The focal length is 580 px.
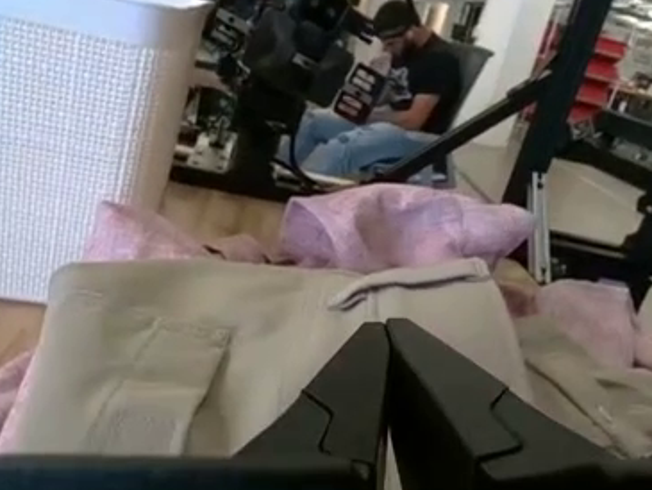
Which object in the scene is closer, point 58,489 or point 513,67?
point 58,489

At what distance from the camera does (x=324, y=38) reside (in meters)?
0.55

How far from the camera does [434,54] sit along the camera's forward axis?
98.46 inches

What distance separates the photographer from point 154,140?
0.40 meters

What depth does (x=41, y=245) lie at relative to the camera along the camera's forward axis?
410mm

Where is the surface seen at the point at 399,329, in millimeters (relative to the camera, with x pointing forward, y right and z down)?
(97, 12, 14)

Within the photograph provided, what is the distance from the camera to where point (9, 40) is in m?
0.35

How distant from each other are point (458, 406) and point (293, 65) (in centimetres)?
51.7

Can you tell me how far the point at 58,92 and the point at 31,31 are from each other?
38 millimetres

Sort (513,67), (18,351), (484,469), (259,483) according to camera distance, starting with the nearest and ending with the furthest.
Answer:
(259,483)
(484,469)
(18,351)
(513,67)

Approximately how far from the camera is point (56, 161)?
38.4 centimetres

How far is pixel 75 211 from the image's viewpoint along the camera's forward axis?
0.40m

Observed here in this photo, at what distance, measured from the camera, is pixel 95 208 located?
40.0 cm

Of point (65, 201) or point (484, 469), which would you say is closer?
point (484, 469)

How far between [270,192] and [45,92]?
40.7 cm

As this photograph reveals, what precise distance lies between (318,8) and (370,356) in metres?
0.54

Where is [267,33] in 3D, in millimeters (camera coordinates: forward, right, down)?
(535, -54, -196)

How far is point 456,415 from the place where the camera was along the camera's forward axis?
67 millimetres

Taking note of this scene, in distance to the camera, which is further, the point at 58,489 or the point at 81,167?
the point at 81,167

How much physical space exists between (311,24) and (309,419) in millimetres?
537

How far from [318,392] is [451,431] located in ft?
0.06

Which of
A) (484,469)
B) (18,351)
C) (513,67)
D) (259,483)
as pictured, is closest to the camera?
(259,483)

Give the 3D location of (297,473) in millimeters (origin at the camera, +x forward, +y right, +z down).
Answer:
(35, -2, 14)
